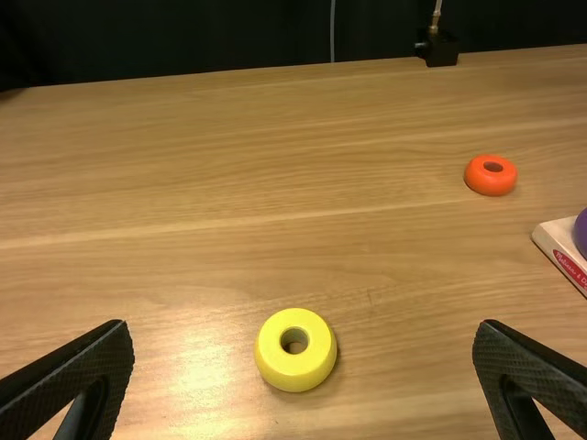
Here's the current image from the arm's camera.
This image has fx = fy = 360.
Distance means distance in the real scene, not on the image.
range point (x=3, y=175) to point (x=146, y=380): 0.314 m
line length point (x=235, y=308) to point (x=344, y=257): 0.090 m
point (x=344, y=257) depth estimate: 0.276 m
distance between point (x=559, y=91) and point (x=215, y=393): 0.543 m
